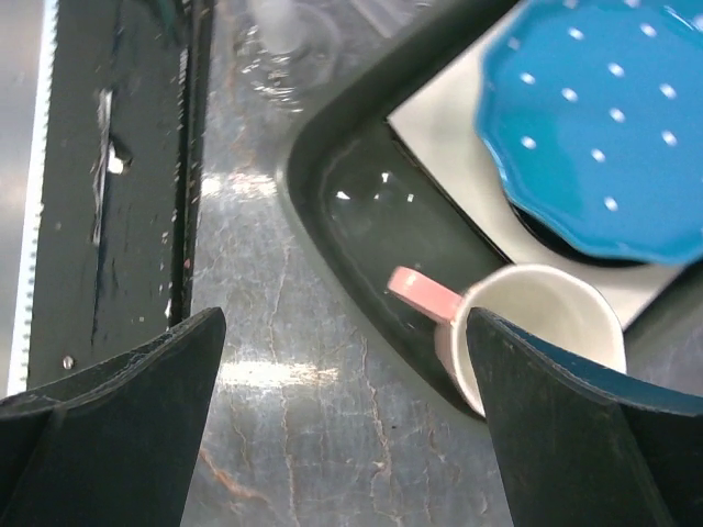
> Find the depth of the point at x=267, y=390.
32.4 cm.
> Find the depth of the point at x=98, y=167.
34.6 cm.
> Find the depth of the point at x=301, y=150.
29.1 cm.
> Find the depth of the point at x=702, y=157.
27.0 cm.
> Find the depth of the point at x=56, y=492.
6.5 cm.
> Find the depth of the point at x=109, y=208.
34.6 cm.
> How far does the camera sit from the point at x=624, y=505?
6.9 cm.
